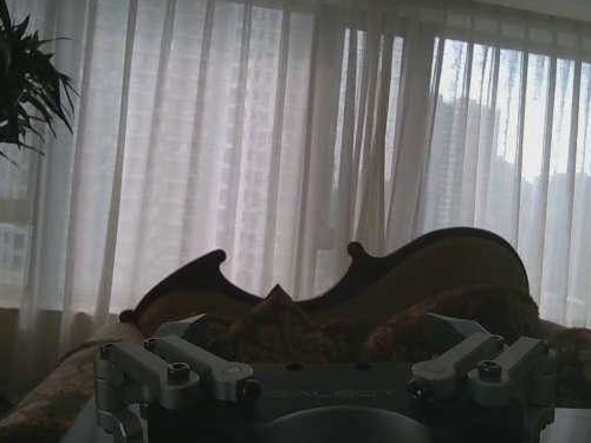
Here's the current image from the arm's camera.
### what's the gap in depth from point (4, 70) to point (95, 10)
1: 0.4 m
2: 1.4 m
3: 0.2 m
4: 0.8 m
4: 0.8 m

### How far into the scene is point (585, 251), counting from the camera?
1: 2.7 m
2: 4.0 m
1: 2.7 m

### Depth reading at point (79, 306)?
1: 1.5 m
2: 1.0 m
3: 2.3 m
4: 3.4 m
3: 2.3 m

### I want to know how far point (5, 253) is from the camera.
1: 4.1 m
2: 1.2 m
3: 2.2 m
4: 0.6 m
3: 2.2 m

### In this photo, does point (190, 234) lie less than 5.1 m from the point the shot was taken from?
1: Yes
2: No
1: Yes

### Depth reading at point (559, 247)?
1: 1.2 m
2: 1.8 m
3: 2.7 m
3: 2.7 m

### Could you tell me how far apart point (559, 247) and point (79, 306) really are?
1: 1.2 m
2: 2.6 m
2: 2.6 m

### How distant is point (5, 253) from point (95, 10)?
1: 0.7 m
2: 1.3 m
2: 1.3 m

